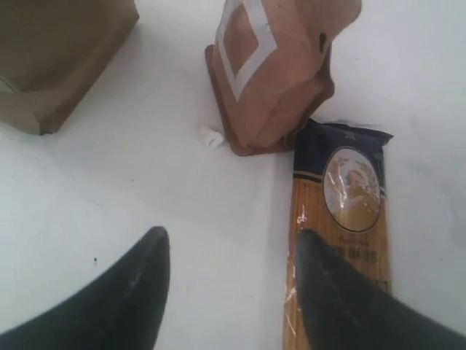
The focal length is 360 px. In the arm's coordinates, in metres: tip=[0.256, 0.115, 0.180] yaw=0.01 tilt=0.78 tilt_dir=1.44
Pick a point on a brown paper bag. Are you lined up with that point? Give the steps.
Brown paper bag: pixel (59, 43)
Where the gripper would land, going straight down: (195, 289)
Error right in the image ≈ -0.106 m
Error up in the image ≈ 0.153 m
Image right, in the arm's axes = (cos(yaw), sin(yaw)) = (cos(0.01), sin(0.01)) = (1.000, 0.010)
Image up, in the arm's axes = (-sin(yaw), cos(yaw)) = (-0.010, 1.000)
Move = error right * image right + error up * image up = -0.106 * (1.000, 0.010) + 0.153 * (-0.010, 1.000) = (-0.108, 0.152) m
New position = tip + move = (0.256, 0.115) + (-0.108, 0.152) = (0.148, 0.267) m
Length of the move = sqrt((-0.108)^2 + 0.152^2) = 0.186 m
Lined up (within 0.02 m)? 0.186 >= 0.02, so no
